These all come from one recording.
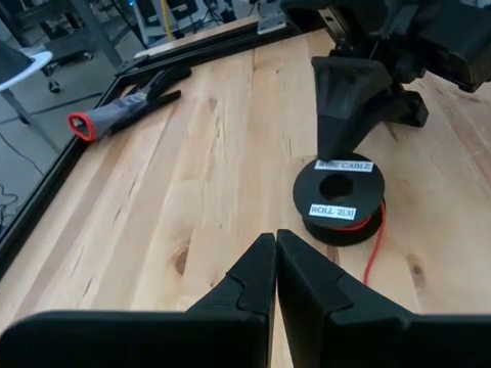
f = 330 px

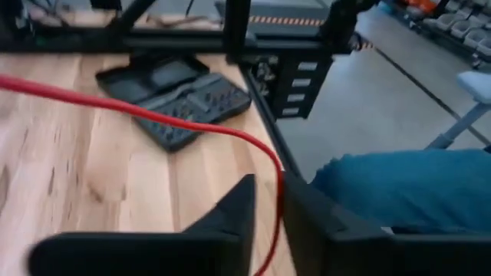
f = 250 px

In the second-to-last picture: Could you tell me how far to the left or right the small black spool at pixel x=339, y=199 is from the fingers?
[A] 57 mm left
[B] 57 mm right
[B]

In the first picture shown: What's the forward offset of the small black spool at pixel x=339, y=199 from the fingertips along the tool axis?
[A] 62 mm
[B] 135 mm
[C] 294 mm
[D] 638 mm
[B]

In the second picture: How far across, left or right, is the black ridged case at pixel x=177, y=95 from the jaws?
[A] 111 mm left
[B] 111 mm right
[A]

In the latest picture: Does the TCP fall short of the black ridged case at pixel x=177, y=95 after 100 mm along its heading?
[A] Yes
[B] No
[A]

